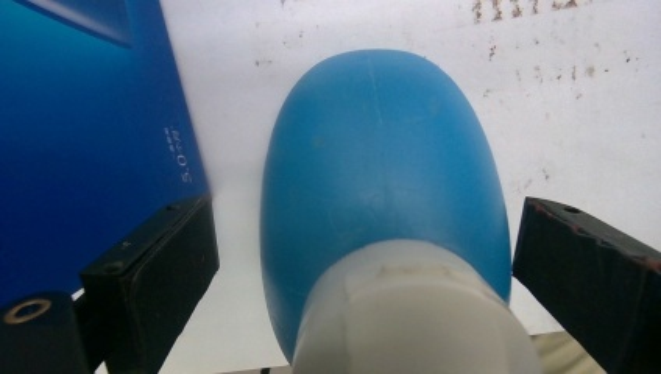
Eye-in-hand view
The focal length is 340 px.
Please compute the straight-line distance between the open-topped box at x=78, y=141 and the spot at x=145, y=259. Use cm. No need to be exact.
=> ~10 centimetres
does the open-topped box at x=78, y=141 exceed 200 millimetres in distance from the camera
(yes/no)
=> no
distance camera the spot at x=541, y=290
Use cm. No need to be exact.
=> That's 9 centimetres.
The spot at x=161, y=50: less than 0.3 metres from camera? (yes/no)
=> yes
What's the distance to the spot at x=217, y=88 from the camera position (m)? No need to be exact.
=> About 0.23 metres.
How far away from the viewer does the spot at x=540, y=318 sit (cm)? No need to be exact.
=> Maybe 26 centimetres.
